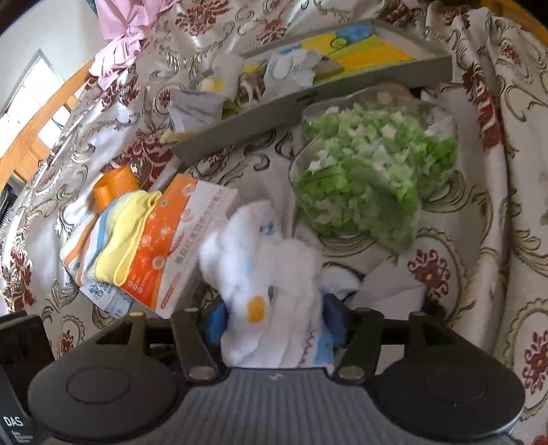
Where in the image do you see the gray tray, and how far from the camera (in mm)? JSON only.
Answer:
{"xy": [310, 92], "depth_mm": 225}

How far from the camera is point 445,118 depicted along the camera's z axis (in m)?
0.149

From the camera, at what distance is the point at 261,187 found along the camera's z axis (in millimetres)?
250

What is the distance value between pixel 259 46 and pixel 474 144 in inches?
15.61

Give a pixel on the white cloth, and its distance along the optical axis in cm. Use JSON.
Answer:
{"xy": [267, 274], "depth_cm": 12.2}

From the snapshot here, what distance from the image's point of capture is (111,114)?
39.0cm

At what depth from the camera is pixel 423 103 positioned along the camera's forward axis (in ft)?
0.551

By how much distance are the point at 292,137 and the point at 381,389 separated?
0.275 meters

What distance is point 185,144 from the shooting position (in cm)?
26.8

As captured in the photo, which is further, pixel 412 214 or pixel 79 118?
pixel 79 118

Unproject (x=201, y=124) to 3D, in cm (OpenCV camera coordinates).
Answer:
(-9.3, -14.0, 28.0)

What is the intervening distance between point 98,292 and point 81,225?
0.407ft

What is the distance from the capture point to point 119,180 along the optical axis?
0.903 ft

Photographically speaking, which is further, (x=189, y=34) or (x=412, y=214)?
(x=189, y=34)

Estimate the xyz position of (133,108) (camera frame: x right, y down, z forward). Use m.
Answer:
(-0.313, -0.282, 0.434)

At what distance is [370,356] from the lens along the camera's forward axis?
0.062 m

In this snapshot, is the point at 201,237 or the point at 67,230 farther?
the point at 67,230

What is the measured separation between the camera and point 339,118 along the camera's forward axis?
0.201 m

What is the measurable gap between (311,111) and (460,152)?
0.151 metres
